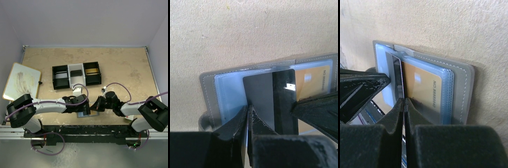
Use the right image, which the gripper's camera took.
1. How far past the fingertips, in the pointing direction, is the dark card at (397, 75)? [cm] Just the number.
2.7
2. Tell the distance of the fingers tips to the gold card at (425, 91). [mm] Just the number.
36
